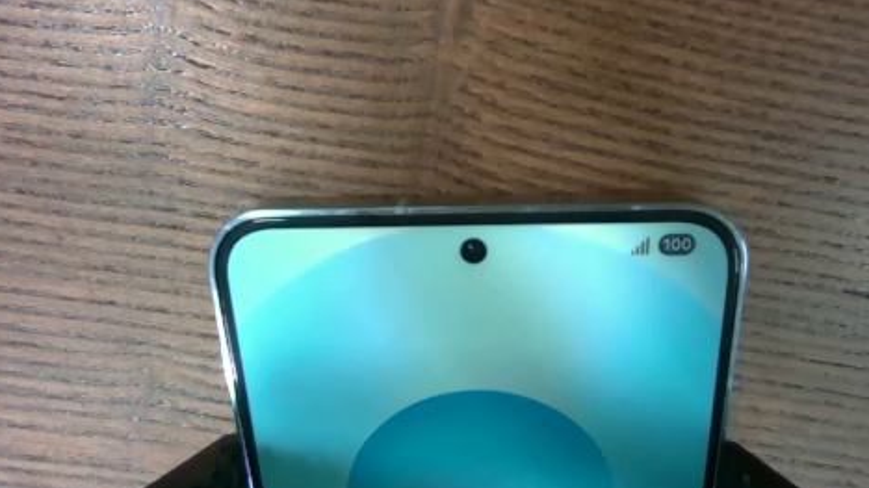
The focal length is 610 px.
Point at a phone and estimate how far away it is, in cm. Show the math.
Pixel: (479, 349)
Edge pixels: (233, 397), (726, 397)
Size in the image = 726 − 233 = 493 px
Physical size ≈ 7.1 cm
Depth = focal length × physical size ÷ size in the image = 610 × 7.1 ÷ 493 = 8.8 cm
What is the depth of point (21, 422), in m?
0.096
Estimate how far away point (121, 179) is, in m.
0.085
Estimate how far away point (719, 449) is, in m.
0.089
